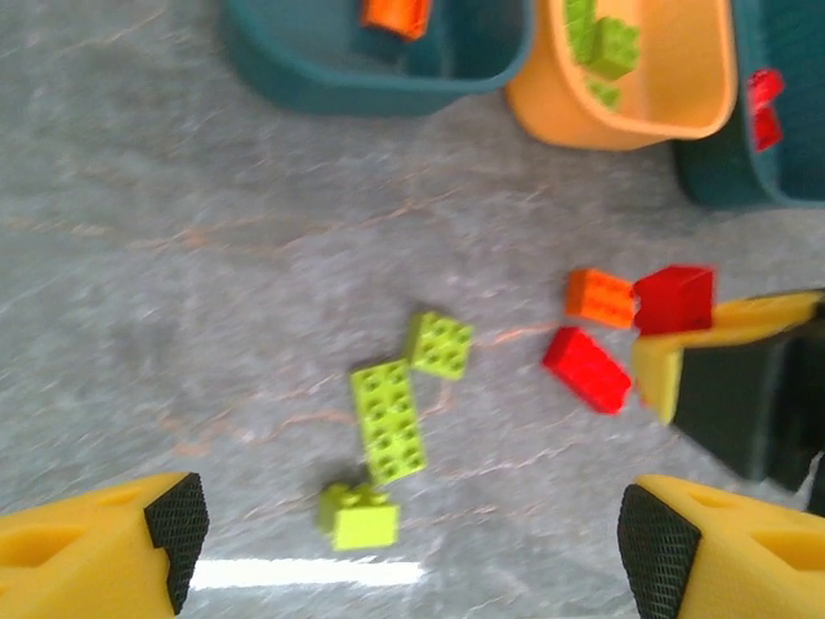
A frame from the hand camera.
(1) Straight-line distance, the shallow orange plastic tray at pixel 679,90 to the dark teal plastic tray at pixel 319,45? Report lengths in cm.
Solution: 27.2cm.
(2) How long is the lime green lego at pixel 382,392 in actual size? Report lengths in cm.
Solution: 6.3cm.
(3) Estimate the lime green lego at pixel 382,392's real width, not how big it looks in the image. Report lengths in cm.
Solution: 3.2cm.
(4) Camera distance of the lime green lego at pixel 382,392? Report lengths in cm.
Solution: 27.7cm.
